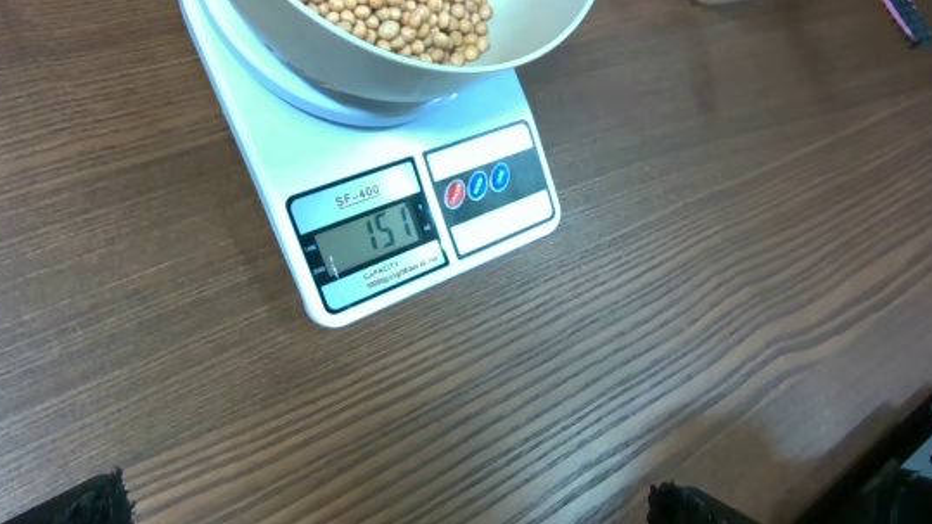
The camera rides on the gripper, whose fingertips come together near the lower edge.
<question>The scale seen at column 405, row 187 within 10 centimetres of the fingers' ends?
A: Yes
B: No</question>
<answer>B</answer>
